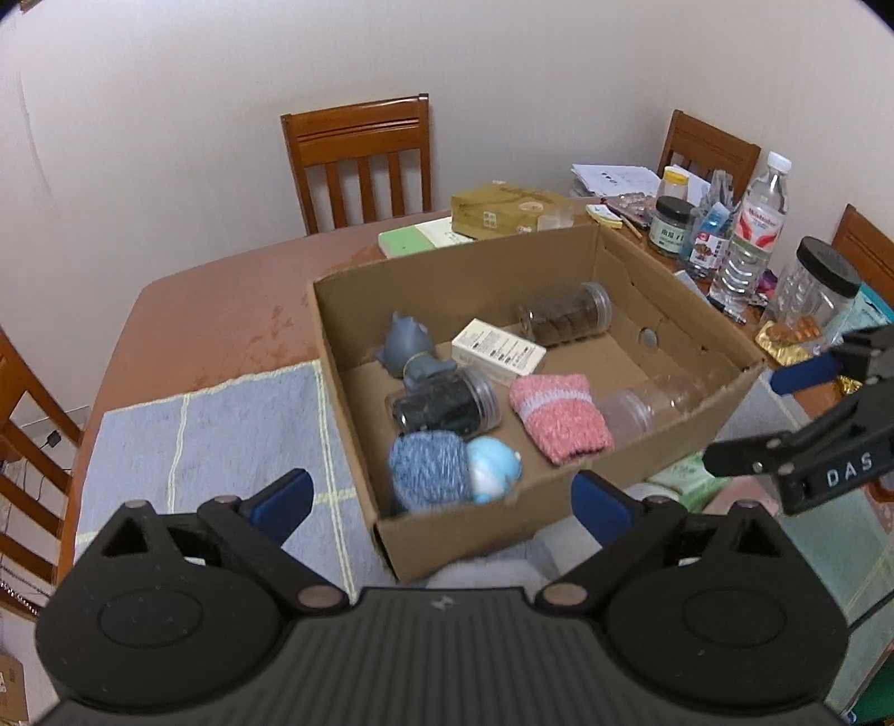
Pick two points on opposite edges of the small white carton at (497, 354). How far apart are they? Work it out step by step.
True size ≈ 7.8 cm
Edges: (456, 336), (533, 371)
Size in pixels = √((533 − 456)² + (371 − 336)²) = 85 px
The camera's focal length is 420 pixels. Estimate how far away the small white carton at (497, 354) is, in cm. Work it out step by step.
Distance = focal length × true size ÷ size in pixels = 420 × 7.8 ÷ 85 = 38.5 cm
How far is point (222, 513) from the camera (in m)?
0.085
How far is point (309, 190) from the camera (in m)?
0.973
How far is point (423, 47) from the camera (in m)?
0.843
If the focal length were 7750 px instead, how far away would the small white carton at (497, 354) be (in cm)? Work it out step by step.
Distance = focal length × true size ÷ size in pixels = 7750 × 7.8 ÷ 85 = 711.2 cm
